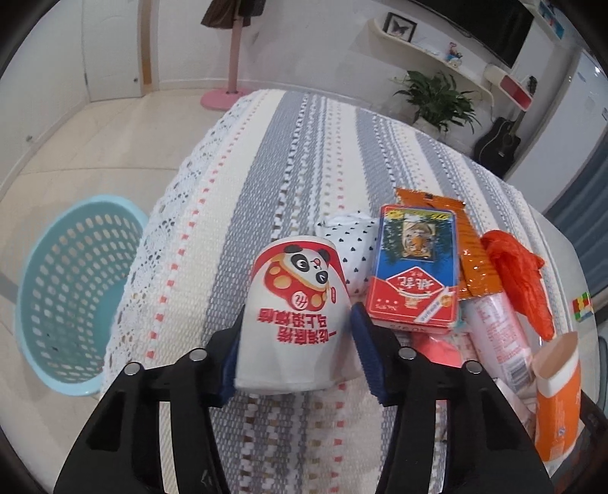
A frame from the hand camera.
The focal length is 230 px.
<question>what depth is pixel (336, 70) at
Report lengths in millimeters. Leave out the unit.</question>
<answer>1131</answer>
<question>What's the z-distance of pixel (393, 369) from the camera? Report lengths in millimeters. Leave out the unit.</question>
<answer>70</answer>
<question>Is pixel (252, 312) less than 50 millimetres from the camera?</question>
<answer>no</answer>
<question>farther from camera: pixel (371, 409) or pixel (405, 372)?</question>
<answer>pixel (371, 409)</answer>
